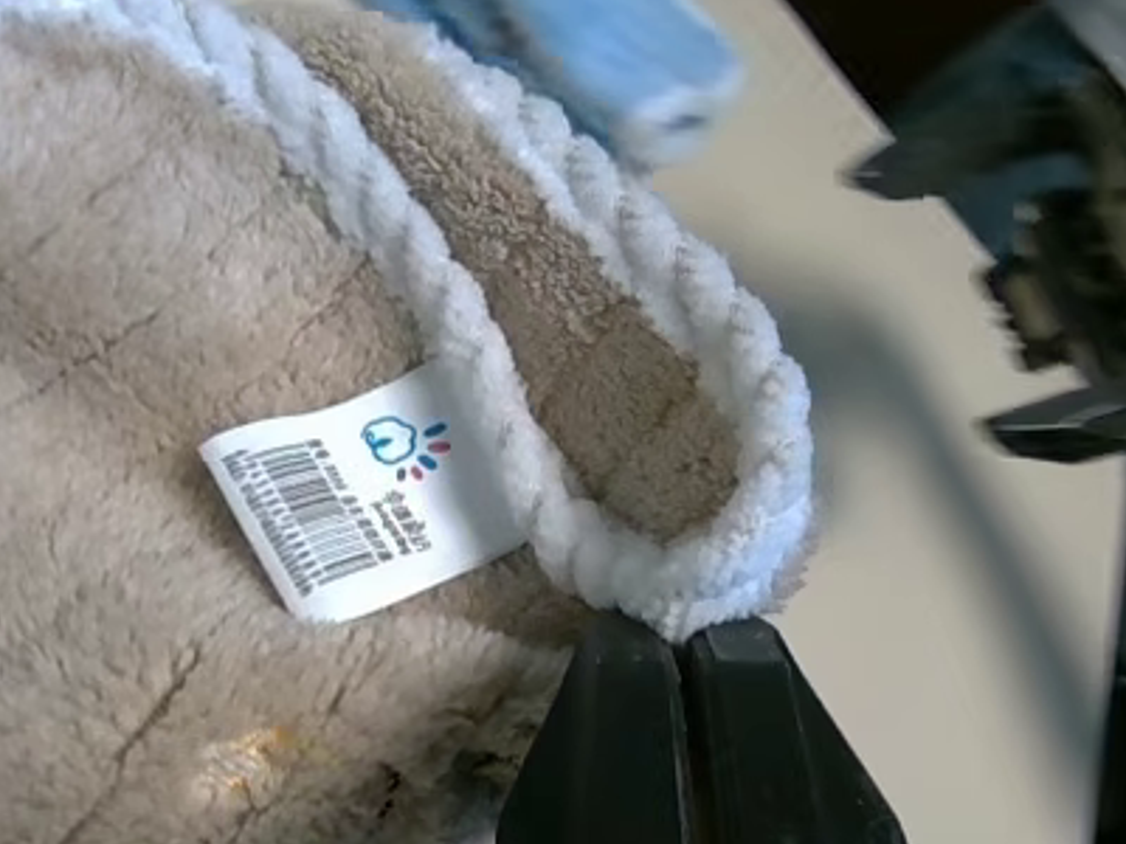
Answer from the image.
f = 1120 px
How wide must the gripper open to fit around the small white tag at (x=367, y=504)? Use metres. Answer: About 0.038 m, judging by the image.
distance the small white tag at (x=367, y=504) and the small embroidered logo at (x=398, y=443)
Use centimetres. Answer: About 1.1 cm.
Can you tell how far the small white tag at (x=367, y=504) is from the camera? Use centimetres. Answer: 17.3 cm, roughly.
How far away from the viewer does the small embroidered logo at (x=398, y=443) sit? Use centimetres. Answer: Somewhere near 17.5 cm.
